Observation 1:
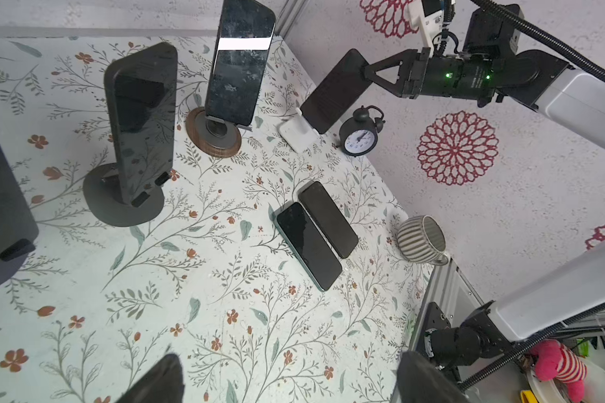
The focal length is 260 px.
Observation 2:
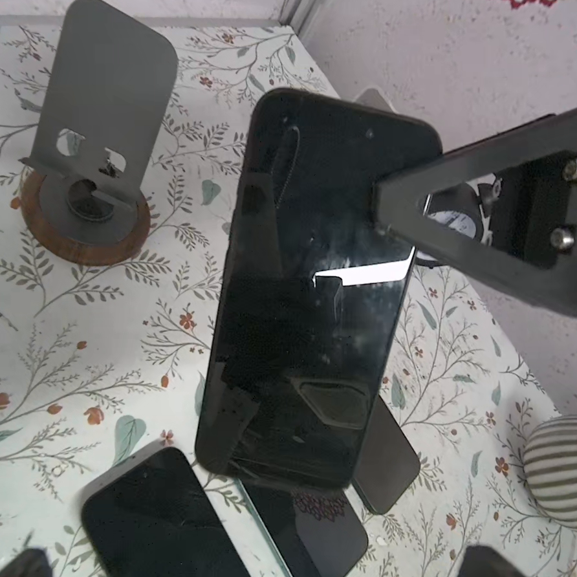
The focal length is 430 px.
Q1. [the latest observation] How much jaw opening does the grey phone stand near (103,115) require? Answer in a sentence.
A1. For the grey phone stand near (103,115), the width is 7cm.

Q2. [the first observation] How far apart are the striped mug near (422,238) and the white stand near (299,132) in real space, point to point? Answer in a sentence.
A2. From the striped mug near (422,238) to the white stand near (299,132) it is 35cm.

